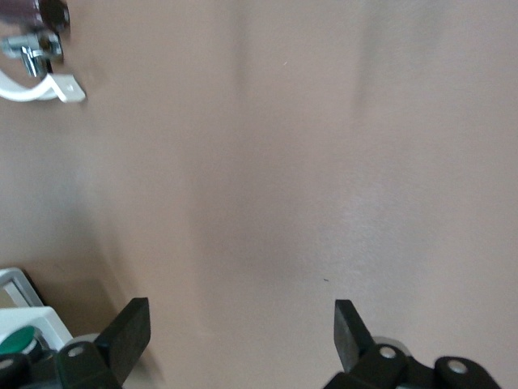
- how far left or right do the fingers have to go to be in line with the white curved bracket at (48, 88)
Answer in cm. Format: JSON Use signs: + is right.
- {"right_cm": -19.3}
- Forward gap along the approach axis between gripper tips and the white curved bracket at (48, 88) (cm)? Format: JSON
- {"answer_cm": 14.6}
